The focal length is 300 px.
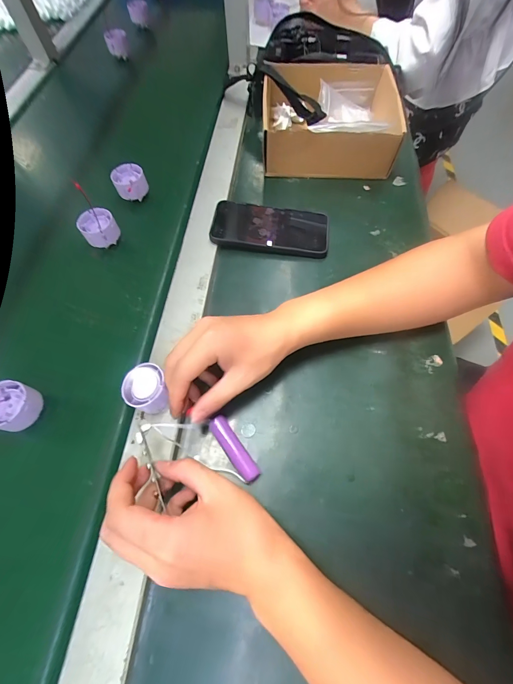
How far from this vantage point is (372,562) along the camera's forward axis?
0.850 feet

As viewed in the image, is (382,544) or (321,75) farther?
(321,75)

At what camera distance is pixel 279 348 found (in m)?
0.297

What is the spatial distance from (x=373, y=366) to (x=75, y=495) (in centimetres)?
86.3

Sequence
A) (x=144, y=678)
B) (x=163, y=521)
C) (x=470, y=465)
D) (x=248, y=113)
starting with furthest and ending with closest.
1. (x=248, y=113)
2. (x=470, y=465)
3. (x=144, y=678)
4. (x=163, y=521)

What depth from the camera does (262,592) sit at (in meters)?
0.218

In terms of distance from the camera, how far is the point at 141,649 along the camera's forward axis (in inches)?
9.42

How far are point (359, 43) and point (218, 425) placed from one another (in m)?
0.713

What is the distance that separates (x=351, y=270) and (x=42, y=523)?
0.908 metres

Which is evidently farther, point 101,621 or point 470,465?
point 470,465

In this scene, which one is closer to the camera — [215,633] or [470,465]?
[215,633]

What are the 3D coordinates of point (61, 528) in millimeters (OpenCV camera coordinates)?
(-486, 466, 756)

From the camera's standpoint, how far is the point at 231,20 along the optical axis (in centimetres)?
59.5

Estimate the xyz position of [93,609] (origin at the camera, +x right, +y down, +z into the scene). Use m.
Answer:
(-0.133, 0.218, 0.248)

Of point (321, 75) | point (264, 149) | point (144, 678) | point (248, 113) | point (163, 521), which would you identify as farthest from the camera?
point (248, 113)

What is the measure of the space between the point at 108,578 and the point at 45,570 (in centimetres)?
64.6

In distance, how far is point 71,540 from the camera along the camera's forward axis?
2.485 ft

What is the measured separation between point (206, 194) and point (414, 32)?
0.543 meters

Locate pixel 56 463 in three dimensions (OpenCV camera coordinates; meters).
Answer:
(-0.539, 0.328, 0.817)

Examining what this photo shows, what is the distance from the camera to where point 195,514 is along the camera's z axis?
217 millimetres

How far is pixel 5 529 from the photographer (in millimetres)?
692

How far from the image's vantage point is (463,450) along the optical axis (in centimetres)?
30.8

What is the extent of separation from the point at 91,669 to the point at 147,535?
0.139m
